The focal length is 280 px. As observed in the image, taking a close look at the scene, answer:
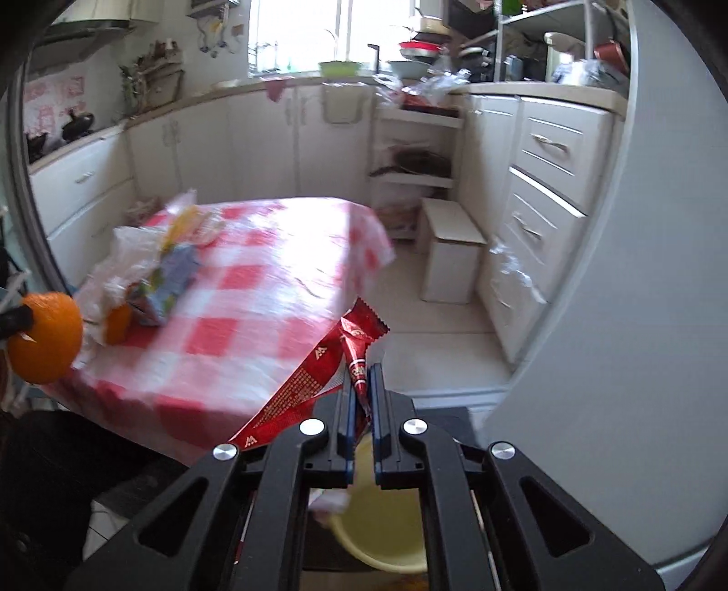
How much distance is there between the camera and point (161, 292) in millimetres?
277

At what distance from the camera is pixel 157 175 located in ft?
3.864

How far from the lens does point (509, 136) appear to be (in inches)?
24.46

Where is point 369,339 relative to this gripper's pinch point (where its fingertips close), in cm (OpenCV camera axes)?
(0.1, -2.0, 0.5)

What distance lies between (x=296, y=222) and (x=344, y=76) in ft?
3.307

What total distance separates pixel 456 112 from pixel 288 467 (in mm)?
1248

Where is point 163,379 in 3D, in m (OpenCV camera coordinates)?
(-0.200, 0.073, 0.219)

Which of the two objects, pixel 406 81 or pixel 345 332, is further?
pixel 406 81

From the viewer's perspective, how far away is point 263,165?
4.082ft

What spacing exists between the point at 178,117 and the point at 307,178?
853mm

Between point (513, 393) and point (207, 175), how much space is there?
5.393 ft

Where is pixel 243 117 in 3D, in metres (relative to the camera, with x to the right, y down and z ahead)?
(-0.603, -0.932, 1.065)

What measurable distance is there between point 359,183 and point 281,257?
1082mm

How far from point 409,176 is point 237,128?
899 mm

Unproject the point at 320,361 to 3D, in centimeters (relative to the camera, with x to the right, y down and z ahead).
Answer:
(-2.2, 2.7, 13.5)

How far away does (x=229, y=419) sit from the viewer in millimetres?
199

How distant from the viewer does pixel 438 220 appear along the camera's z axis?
3.054 feet

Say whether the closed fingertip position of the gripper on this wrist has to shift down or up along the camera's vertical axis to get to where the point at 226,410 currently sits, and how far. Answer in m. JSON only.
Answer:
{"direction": "down", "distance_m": 0.051}

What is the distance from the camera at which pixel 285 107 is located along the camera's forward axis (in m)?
1.052

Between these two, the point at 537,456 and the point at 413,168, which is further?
the point at 413,168

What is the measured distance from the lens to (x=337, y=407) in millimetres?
89

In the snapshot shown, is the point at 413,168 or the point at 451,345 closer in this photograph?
the point at 451,345

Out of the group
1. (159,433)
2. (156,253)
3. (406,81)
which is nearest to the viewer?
(159,433)

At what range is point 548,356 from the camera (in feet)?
1.135

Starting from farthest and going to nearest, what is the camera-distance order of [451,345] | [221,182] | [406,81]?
1. [221,182]
2. [406,81]
3. [451,345]

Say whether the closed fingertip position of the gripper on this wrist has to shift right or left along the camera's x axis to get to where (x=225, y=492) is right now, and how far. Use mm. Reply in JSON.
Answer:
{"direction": "left", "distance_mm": 34}

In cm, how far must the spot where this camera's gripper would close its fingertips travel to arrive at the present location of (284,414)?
4.3
